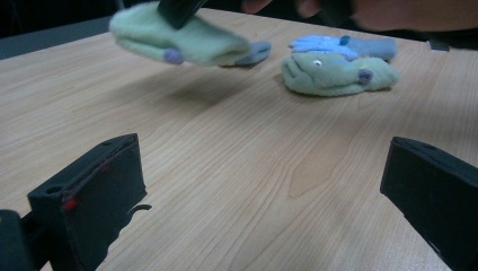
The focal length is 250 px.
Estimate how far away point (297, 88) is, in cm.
24.7
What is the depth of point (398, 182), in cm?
8.1
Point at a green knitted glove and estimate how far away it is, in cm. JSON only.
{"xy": [200, 44], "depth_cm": 19.5}
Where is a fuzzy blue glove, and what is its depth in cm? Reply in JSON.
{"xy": [354, 47], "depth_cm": 32.1}
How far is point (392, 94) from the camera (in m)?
0.251
